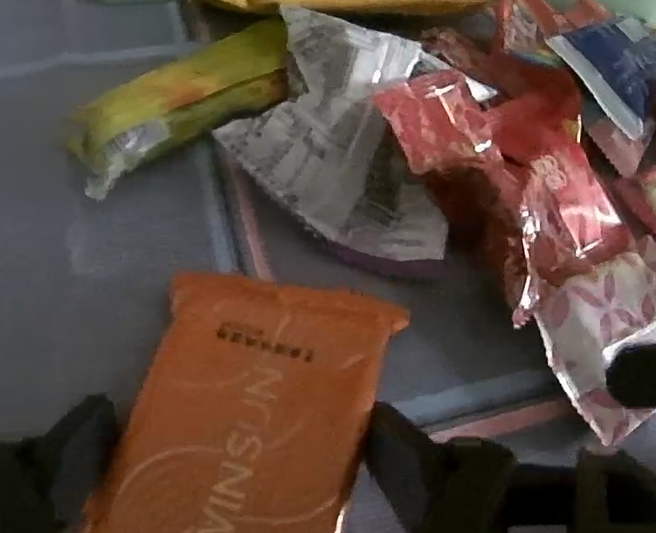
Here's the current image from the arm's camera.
Operator: Who's farther from the camera here, point 120,395 or point 200,73?
Robot: point 200,73
Operator: Does point 45,101 appear closer to the camera than point 132,464 in this picture? (yes/no)
Robot: no
Operator: Let me know the depth of point 223,191. Answer in meters.
Robot: 0.208
Operator: Give me the range from the camera to point 507,261. Answer in meters.
Robot: 0.187
Operator: Is the gap between the camera and point 122,323 smaller than 0.3m? (yes/no)
Robot: yes
Operator: If I drew a straight line from point 45,101 to point 200,73, how long would it be, in meters?
Robot: 0.064
